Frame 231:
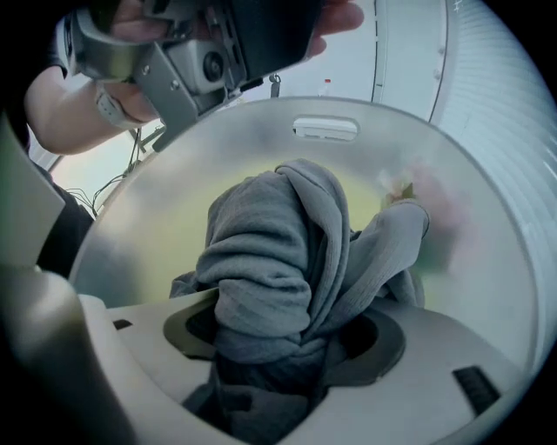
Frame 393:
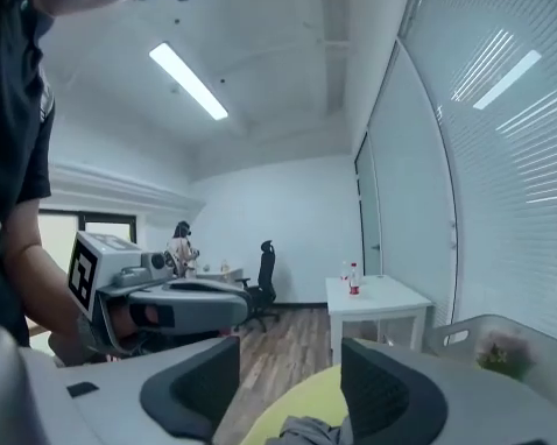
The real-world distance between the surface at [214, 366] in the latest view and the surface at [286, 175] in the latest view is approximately 3.059 m.
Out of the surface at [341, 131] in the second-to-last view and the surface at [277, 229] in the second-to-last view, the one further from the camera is the surface at [341, 131] in the second-to-last view.
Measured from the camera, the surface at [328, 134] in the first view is 0.627 m away.
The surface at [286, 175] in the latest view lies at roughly 2.989 m from the camera.
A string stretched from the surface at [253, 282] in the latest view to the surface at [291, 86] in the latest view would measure 3.250 m.
